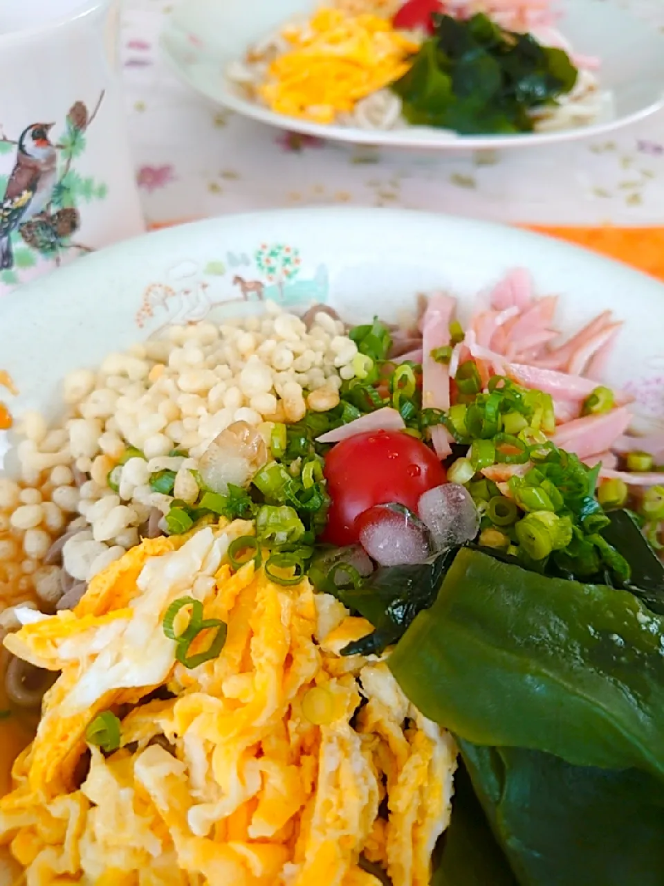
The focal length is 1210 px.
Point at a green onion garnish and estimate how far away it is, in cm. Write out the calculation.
Pixel: (193, 633)
Edges: (176, 600), (209, 660)
Size in the image = √((209 - 176)² + (660 - 600)²) = 68 px
Real size ≈ 1.3 cm
Depth = focal length · real size / size in the image = 1210 · 1.3 / 68 = 23.1 cm
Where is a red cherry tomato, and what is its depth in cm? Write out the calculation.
Pixel: (375, 477)
Edges: (328, 515), (427, 446)
Size in the image = √((427 - 328)² + (515 - 446)²) = 121 px
Real size ≈ 2.5 cm
Depth = focal length · real size / size in the image = 1210 · 2.5 / 121 = 25.0 cm
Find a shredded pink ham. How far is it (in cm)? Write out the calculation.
Pixel: (435, 367)
Edges: (436, 295), (438, 456)
Size in the image = √((438 - 436)² + (456 - 295)²) = 161 px
Real size ≈ 3.8 cm
Depth = focal length · real size / size in the image = 1210 · 3.8 / 161 = 28.6 cm
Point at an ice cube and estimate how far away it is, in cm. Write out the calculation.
Pixel: (449, 515)
Edges: (436, 486), (463, 543)
Size in the image = √((463 - 436)² + (543 - 486)²) = 63 px
Real size ≈ 1.3 cm
Depth = focal length · real size / size in the image = 1210 · 1.3 / 63 = 25.0 cm
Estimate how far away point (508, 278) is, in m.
0.29
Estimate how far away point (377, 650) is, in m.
0.23
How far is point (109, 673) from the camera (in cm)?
22.5
